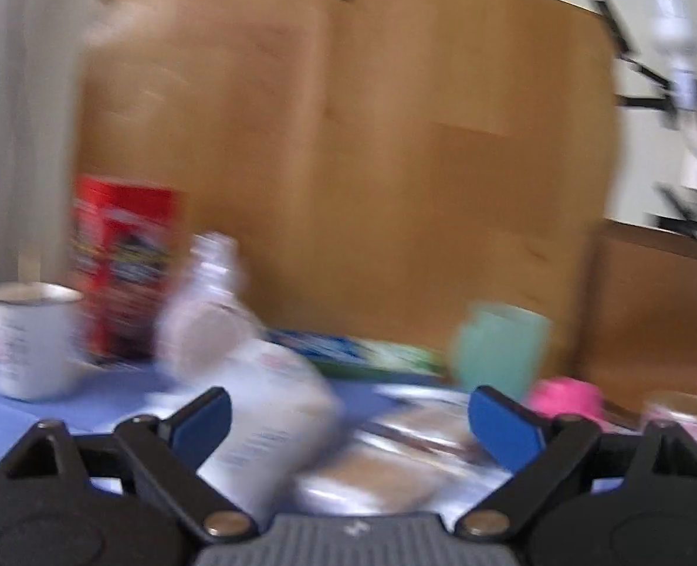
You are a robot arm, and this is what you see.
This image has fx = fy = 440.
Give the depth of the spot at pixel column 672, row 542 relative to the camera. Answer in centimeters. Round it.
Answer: 4
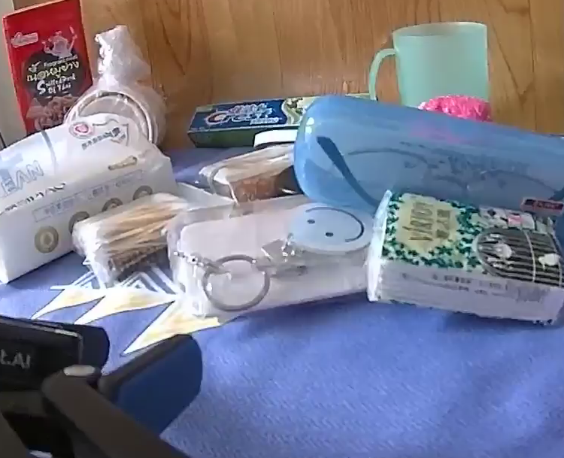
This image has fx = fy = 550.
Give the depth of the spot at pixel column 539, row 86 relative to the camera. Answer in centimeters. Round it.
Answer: 48
